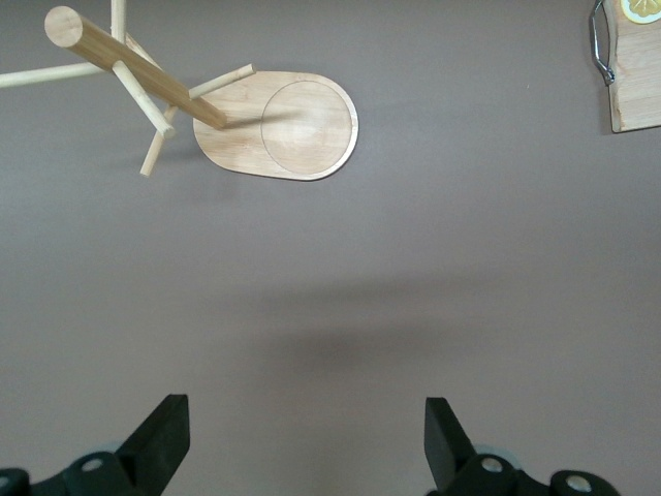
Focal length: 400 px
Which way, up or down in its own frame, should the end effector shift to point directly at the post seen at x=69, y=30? up
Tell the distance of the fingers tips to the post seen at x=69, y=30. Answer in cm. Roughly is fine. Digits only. 26
